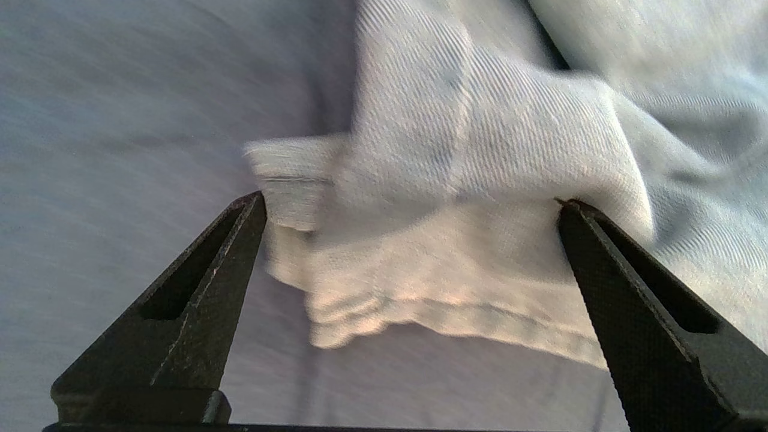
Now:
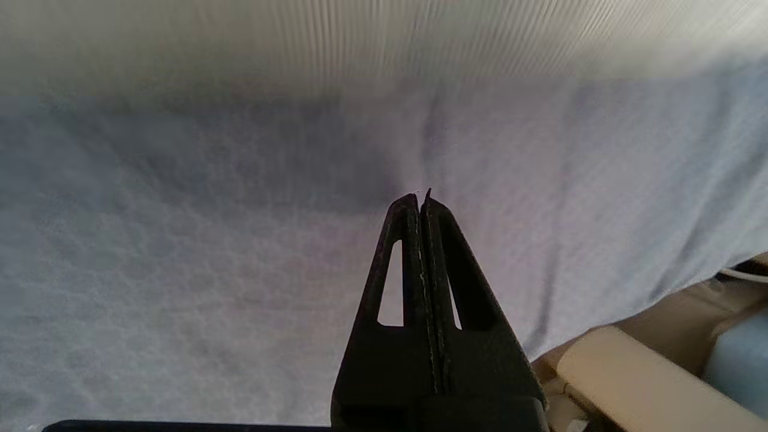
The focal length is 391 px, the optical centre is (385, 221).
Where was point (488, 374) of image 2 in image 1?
on the gripper
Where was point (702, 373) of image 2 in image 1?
out of view
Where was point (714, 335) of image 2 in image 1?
out of view
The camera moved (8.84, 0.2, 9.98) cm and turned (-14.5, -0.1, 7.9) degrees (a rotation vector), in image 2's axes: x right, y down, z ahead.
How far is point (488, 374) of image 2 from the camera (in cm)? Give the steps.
Match in image 1: it moves with the camera, so can't triangulate
Depth ≈ 7.3 cm
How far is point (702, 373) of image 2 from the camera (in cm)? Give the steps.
Match in image 1: out of view, so can't triangulate
Depth ≈ 96.4 cm
